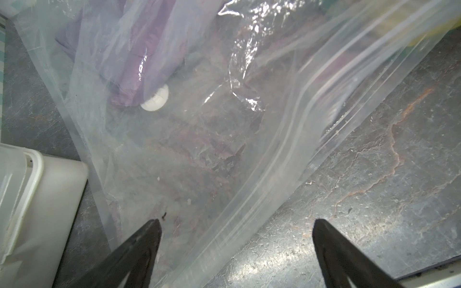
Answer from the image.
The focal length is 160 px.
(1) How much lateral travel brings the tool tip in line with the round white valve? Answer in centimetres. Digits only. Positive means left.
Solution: 12.6
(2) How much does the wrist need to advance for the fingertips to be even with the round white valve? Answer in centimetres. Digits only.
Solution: 20.6
